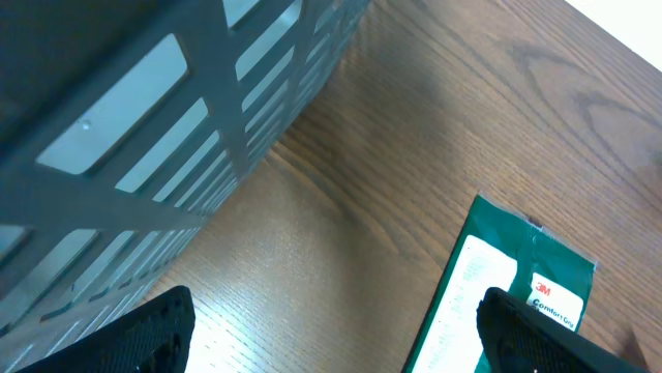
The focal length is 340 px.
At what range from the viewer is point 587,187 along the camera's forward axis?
33.9cm

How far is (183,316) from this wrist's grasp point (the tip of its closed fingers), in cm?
4.1

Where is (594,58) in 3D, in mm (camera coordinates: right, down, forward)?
(291, -143, 370)

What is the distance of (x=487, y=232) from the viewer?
12.09 inches

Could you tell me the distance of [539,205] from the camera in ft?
1.07

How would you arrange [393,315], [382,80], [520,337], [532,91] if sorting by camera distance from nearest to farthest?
[520,337], [393,315], [382,80], [532,91]

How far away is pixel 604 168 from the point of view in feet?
1.14

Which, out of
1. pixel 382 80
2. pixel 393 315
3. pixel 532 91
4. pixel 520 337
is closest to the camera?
pixel 520 337

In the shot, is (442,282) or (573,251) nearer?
(442,282)

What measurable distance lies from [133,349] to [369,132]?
265mm

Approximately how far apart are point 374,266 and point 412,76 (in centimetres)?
18.5

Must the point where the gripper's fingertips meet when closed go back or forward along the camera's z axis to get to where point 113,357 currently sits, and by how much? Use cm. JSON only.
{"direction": "back", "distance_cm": 3.1}

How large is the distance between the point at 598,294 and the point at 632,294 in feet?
0.13

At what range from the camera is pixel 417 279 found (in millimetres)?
292

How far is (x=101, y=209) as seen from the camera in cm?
6.7

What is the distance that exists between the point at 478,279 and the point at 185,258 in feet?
0.81

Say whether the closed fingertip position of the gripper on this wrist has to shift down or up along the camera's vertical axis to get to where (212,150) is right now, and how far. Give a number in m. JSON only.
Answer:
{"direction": "up", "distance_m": 0.045}

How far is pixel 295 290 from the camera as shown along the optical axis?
0.27m

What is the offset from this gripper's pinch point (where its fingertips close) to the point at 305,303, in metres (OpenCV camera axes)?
(-0.021, 0.061, 0.178)

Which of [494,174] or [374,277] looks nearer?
[374,277]

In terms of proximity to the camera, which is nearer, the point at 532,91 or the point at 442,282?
the point at 442,282

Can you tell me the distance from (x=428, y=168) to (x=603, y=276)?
20.3cm

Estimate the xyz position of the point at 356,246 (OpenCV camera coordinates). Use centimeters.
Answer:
(2.0, 5.0, 28.8)

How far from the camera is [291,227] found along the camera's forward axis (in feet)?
0.93

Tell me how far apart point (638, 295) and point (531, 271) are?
0.13m

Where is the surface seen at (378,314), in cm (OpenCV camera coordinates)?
(3.8, 10.7, 28.1)

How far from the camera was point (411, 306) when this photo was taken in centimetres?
28.7
